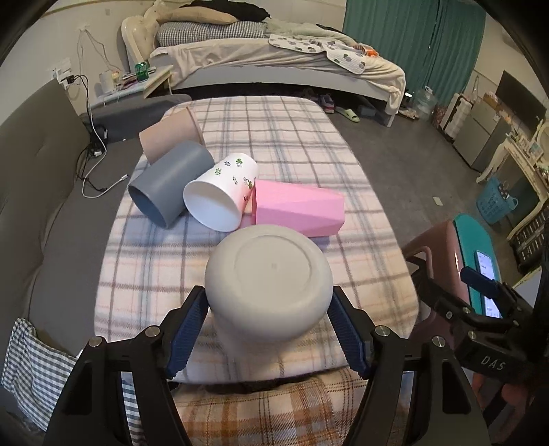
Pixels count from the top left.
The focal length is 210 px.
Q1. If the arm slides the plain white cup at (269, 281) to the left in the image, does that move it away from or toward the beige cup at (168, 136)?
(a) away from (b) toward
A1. (b)

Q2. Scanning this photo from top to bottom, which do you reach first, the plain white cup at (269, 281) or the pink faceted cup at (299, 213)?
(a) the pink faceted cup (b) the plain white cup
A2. (a)

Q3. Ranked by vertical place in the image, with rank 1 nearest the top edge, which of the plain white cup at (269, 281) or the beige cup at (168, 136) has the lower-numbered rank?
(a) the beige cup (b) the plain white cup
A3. (a)

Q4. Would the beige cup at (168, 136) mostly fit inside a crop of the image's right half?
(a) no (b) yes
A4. (a)

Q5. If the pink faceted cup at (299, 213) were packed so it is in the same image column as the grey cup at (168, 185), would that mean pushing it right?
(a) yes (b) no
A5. (b)

